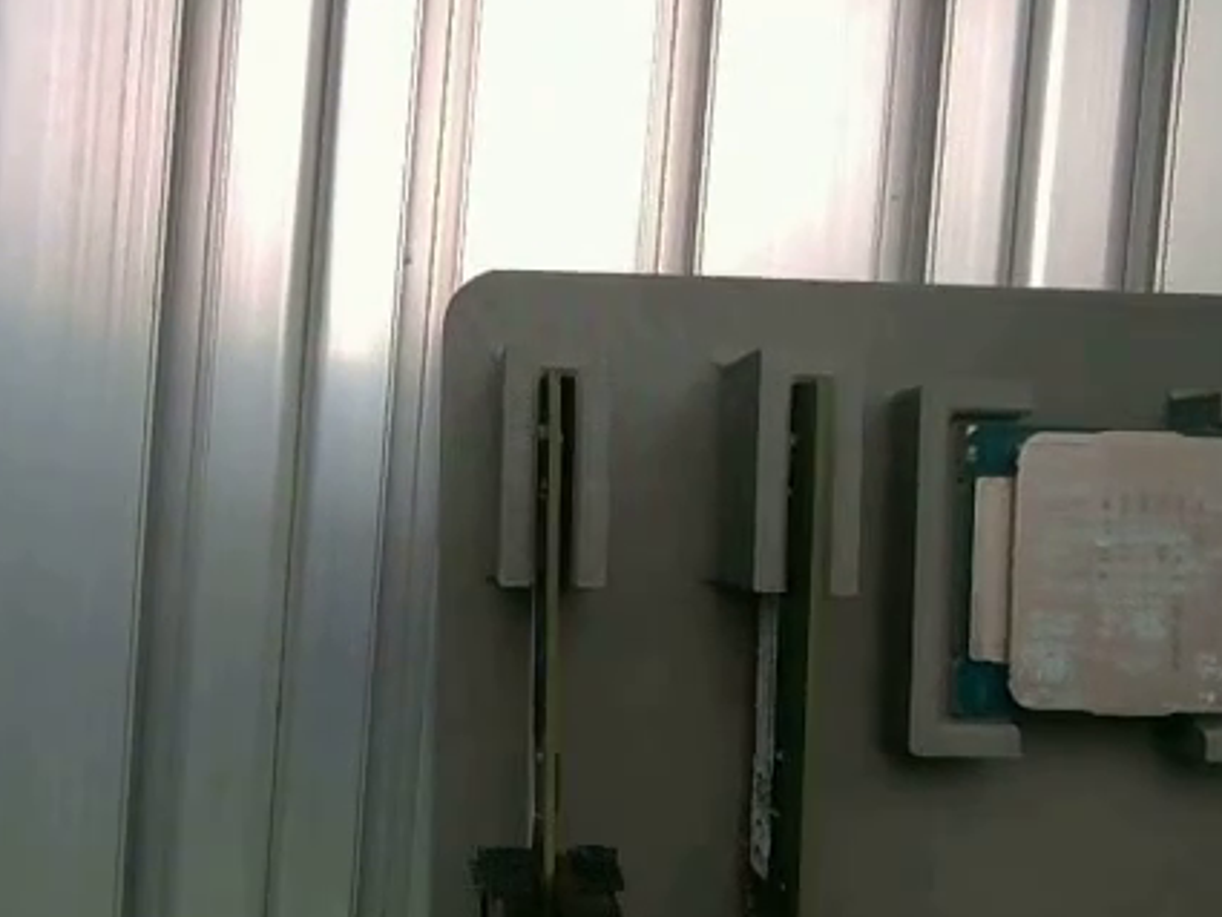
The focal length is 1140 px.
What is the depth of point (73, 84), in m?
0.188
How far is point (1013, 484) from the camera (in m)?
0.171
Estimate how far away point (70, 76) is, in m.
0.187
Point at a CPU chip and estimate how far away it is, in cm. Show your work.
Position in the image: (1134, 579)
Edges: (1117, 714), (1128, 432)
Size in the image = √((1128 - 1117)² + (714 - 432)²) = 282 px
Real size ≈ 4.3 cm
Distance = focal length × real size / size in the image = 1140 × 4.3 / 282 = 17.4 cm
